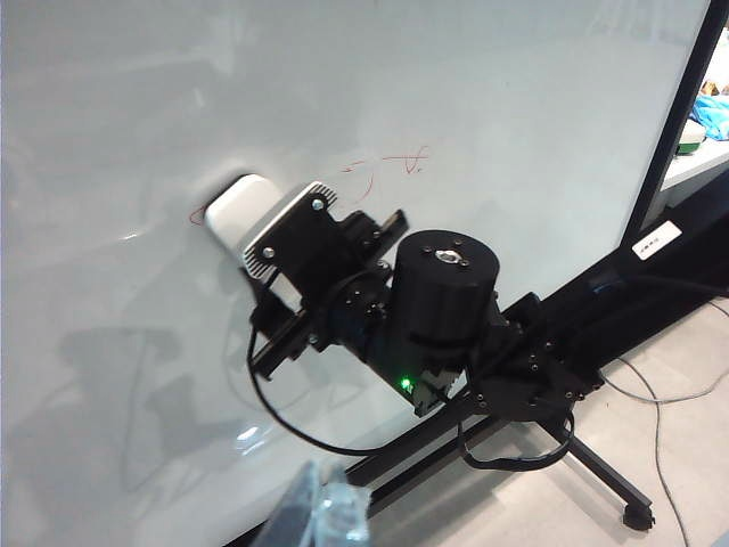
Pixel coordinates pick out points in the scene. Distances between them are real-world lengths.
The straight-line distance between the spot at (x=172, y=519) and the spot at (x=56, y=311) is 12.0 inches.
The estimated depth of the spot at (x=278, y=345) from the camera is 16.1 inches.
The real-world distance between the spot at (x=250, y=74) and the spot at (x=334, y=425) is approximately 18.1 inches.
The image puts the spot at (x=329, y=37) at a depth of 16.9 inches.
